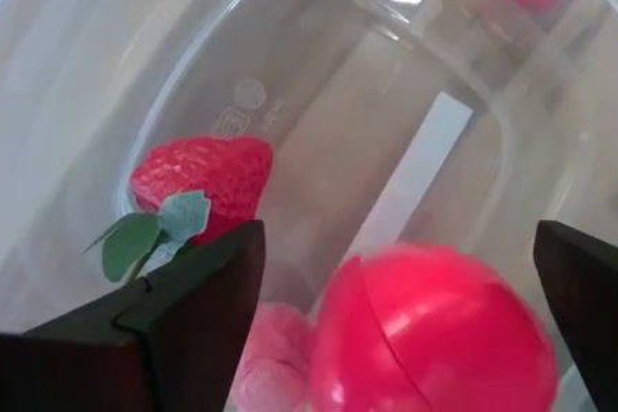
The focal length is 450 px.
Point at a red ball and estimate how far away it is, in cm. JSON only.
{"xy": [429, 327], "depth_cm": 9.0}
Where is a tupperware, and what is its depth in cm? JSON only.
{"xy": [617, 77], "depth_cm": 15.1}
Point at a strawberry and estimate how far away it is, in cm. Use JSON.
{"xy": [206, 183], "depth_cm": 10.4}
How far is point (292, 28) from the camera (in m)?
0.131
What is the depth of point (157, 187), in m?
0.103
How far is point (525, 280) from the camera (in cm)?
15.8
